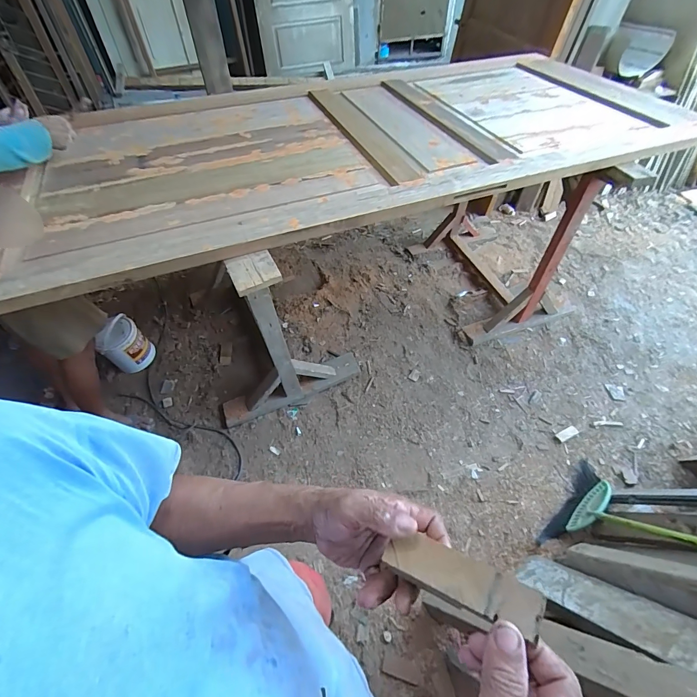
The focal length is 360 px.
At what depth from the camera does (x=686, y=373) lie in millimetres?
1648

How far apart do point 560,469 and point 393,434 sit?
0.629 meters

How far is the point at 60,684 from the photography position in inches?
6.62

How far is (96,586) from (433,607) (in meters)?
1.219

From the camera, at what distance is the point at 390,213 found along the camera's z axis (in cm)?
95.8

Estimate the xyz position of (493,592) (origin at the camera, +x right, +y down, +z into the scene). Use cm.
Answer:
(10.8, 18.2, 28.3)

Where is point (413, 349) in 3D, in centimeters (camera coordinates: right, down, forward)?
(30.8, 0.0, 176.5)

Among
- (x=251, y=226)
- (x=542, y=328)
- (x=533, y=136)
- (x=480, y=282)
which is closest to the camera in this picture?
(x=251, y=226)

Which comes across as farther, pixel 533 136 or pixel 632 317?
pixel 632 317

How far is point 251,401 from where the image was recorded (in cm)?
149.1

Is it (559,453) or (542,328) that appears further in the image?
(542,328)

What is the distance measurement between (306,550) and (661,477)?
4.248 ft

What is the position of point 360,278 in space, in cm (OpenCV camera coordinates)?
(6.3, -39.5, 200.9)

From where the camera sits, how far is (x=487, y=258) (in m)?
2.170

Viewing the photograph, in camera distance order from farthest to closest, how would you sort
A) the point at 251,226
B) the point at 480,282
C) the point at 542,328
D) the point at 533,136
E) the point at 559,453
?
the point at 480,282 → the point at 542,328 → the point at 559,453 → the point at 533,136 → the point at 251,226

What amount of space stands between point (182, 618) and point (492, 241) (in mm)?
2389

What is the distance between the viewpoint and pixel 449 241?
2.179 m

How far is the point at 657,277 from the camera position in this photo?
2.045 meters

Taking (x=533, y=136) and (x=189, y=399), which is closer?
(x=533, y=136)

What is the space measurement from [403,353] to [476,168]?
88.5cm

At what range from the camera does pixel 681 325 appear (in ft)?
6.033

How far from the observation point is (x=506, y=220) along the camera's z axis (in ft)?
7.981

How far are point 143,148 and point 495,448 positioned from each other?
161.9 centimetres
